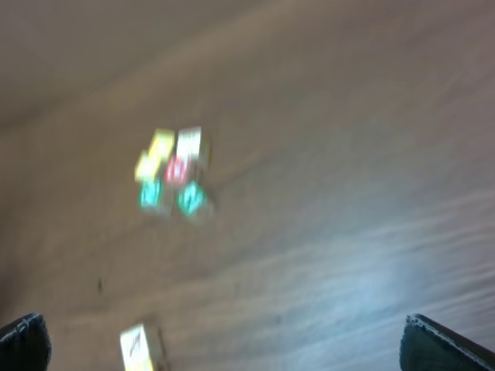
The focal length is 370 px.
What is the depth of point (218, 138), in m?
0.457
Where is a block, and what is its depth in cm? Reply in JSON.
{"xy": [142, 352], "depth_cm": 35.4}
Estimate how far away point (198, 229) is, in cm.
41.7
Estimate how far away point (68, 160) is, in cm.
55.5
